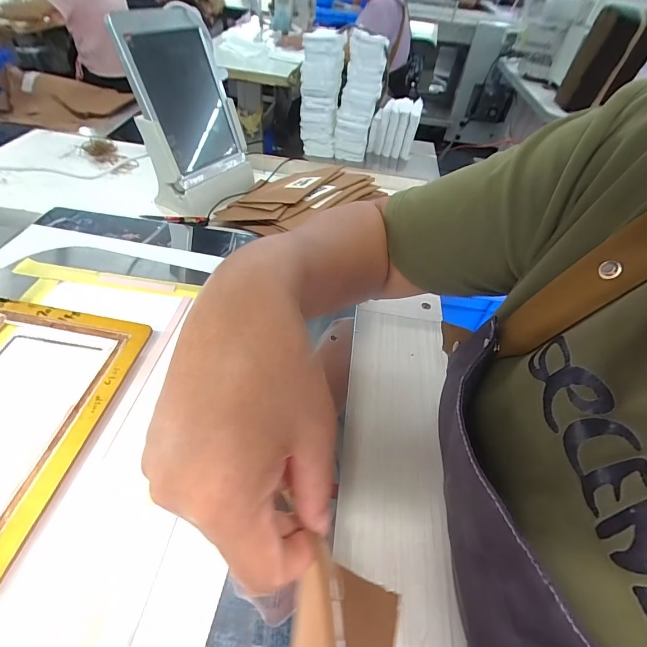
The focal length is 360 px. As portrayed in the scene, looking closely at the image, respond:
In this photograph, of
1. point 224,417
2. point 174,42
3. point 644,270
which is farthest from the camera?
point 174,42

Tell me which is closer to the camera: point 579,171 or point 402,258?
point 579,171

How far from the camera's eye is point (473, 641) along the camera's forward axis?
0.641 feet

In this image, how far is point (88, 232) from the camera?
19.30 inches

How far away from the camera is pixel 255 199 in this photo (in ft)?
1.848

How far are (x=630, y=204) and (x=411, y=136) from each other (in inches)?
62.72

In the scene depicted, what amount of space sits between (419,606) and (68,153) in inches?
34.27

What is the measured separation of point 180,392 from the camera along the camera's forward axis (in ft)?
0.465

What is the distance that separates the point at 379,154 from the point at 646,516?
5.687 ft

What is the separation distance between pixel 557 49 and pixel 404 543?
95.09 inches

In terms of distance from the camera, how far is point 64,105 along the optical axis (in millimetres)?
1597

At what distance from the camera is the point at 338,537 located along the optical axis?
27.8cm

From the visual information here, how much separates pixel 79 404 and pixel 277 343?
0.844 ft

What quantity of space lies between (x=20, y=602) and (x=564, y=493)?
0.331 m

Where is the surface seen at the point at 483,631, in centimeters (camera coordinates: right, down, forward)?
(8.4, 16.1, 18.9)

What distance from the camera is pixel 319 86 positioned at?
4.680 feet

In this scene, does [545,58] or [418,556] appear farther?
[545,58]

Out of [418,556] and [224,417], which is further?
[418,556]

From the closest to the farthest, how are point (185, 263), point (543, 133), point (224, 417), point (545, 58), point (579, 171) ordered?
1. point (224, 417)
2. point (579, 171)
3. point (543, 133)
4. point (185, 263)
5. point (545, 58)

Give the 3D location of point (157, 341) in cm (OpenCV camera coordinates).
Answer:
(-17.1, 1.9, 37.1)

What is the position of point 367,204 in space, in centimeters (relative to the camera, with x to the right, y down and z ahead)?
(3.8, -10.5, 31.8)

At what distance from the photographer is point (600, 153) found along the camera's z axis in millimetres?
204

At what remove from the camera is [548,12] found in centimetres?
184.4
